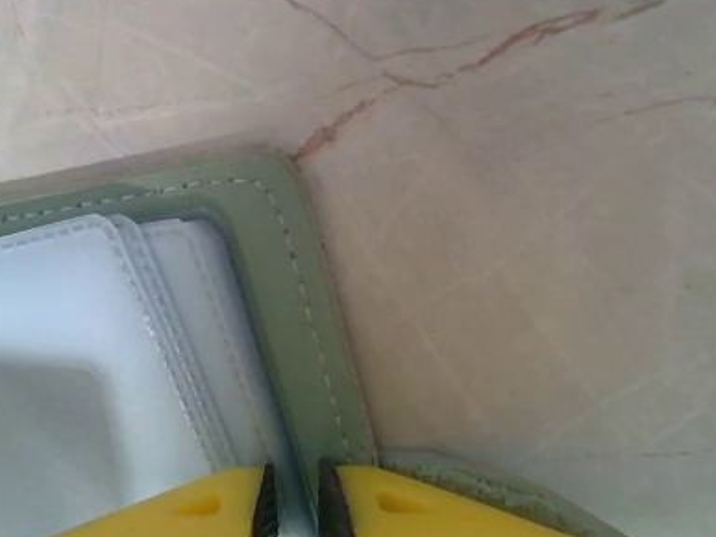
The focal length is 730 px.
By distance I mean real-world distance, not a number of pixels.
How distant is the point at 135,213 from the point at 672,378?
6.2cm

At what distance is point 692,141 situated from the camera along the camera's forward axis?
6.9cm

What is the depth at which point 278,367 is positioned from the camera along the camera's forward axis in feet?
0.289

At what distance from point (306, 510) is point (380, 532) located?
0.081 ft

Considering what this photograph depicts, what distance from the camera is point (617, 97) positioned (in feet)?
0.224

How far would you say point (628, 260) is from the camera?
0.246ft

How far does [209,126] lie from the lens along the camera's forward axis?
7.9 cm

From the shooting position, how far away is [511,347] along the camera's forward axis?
0.083m

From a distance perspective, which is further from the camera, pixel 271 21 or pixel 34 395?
pixel 34 395

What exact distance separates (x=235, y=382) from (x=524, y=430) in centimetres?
3.4

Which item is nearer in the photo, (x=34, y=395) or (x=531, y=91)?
(x=531, y=91)

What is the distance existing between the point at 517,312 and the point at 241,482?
36mm

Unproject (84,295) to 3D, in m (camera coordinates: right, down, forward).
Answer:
(-0.035, 0.003, 0.089)

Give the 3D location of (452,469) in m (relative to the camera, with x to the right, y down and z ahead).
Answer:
(0.011, 0.024, 0.092)

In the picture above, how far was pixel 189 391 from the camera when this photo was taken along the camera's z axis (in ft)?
0.296

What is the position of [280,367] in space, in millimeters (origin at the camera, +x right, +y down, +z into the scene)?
(-9, 12, 88)

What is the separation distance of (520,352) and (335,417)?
0.024 meters

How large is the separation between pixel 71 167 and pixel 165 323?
2.2 centimetres

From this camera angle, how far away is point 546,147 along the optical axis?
72 mm

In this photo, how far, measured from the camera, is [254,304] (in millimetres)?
86
